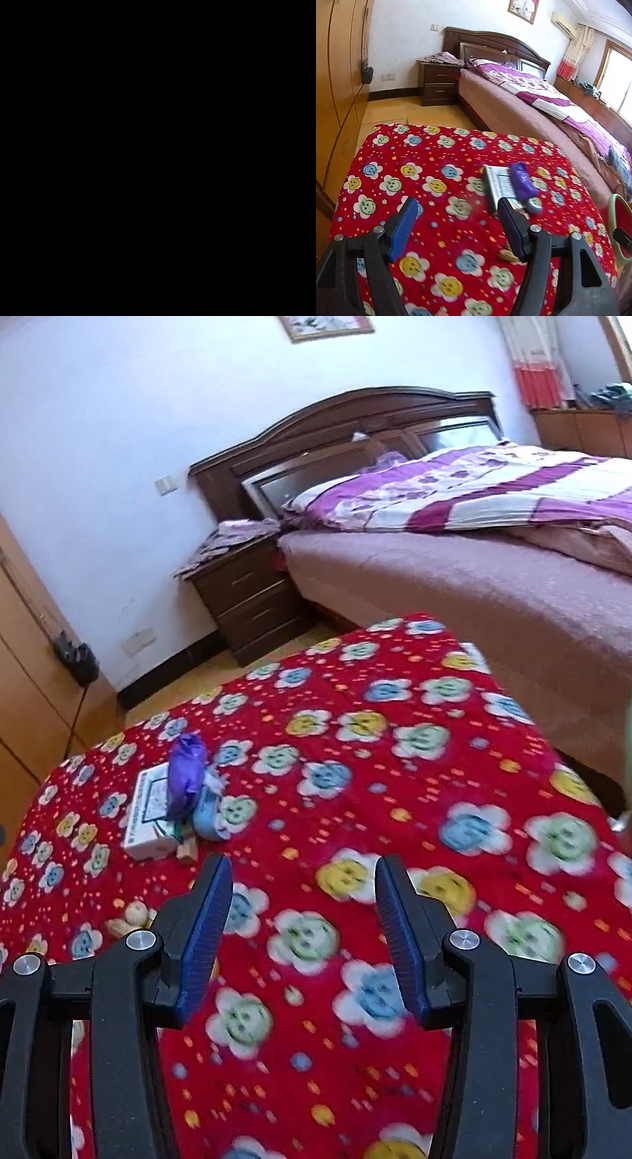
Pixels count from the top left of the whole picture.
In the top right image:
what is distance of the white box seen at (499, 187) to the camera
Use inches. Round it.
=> 10 in
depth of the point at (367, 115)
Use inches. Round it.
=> 48 in
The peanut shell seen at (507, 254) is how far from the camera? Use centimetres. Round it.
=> 17 cm
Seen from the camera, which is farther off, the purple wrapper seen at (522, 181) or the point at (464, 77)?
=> the point at (464, 77)
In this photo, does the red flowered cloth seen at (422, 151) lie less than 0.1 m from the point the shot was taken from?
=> no
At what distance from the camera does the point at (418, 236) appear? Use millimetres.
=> 171 mm
